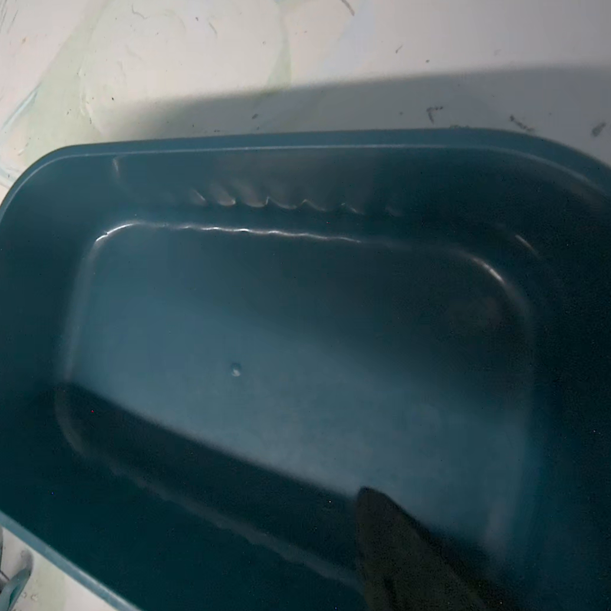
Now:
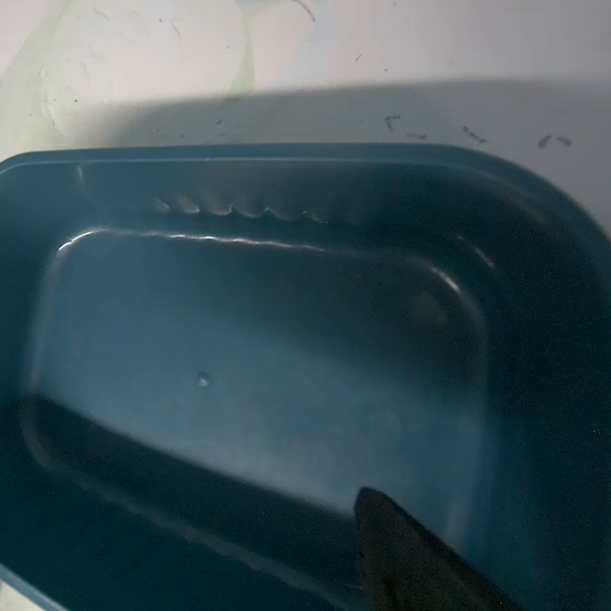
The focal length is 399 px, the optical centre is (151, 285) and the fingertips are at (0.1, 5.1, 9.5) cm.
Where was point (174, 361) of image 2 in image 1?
[206, 353]
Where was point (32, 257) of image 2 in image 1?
[69, 250]
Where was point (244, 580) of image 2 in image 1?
[276, 568]
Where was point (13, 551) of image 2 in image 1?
[50, 528]
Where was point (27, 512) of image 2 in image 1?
[62, 494]
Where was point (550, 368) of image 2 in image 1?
[604, 361]
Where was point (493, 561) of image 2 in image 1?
[538, 561]
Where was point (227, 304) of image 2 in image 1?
[261, 296]
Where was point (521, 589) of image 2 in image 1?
[565, 591]
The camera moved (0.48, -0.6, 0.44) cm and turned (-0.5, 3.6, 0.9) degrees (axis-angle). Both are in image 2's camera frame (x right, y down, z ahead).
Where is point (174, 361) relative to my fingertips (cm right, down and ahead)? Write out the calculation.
Match in image 1: (206, 353)
Lens distortion: small
Corrected for the turn = (206, 353) rotated by (0.5, -3.6, -0.9) degrees = (182, 348)
Disparity in y = 348 - 361 = -13 px
Pixels from centre = 348 - 285 = 63 px
Depth = (focal length * move down - pixels from centre * move ahead) / disparity = (399 * (-0.6) - 63 * 0.44) / (-13) = (-239.4 - 27.72) / (-13) = -267.12 / (-13) = 20.5 cm
Right of the camera ~ 1.2 cm
Down from the camera ~ 3.7 cm
Offset = (right, down, depth) - fingertips = (1.2, 3.7, 20.5) - (0.1, 5.1, 9.5) = (1.1, -1.4, 11.0) cm
If I closed now, would that point be between the fingertips? no
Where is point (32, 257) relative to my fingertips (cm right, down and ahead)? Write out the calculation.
Match in image 1: (69, 250)
Lens distortion: small, but non-square pixels can throw off triangulation
Estimated depth ~ 23.6 cm
Right of the camera ~ -7.0 cm
Down from the camera ~ -1.5 cm
Offset = (right, down, depth) - fingertips = (-7.0, -1.5, 23.6) - (0.1, 5.1, 9.5) = (-7.1, -6.6, 14.1) cm
If I closed now, would that point be between the fingertips? no
